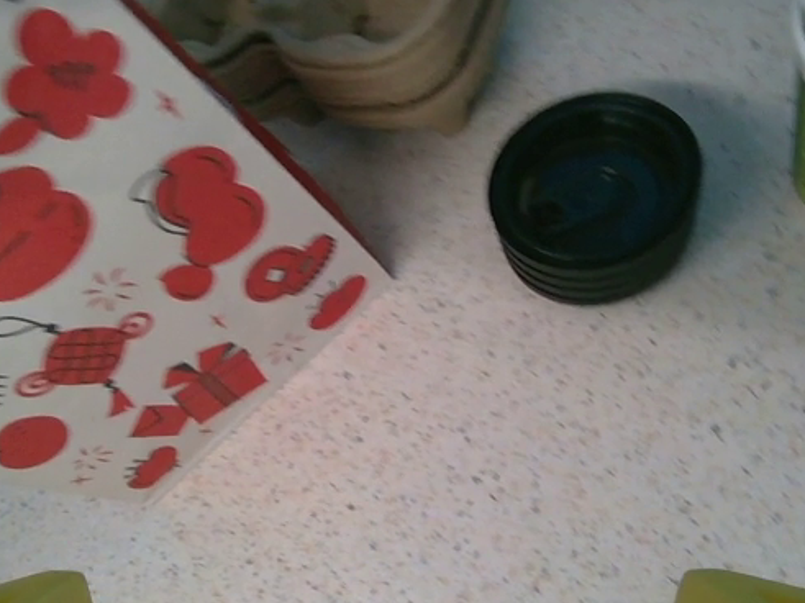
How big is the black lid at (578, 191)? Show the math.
True size ~ 8.7 cm
Edges: (489, 191), (697, 191)
Size in pixels = 697 - 489 = 208 px
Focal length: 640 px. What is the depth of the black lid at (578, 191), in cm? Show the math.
Distance from the camera = focal length * true size / size in pixels = 640 * 8.7 / 208 = 26.8 cm
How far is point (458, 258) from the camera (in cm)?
36.0
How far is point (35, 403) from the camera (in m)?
0.294
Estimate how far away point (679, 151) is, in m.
0.270
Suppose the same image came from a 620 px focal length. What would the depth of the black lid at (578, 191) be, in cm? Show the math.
Distance from the camera = focal length * true size / size in pixels = 620 * 8.7 / 208 = 25.9 cm
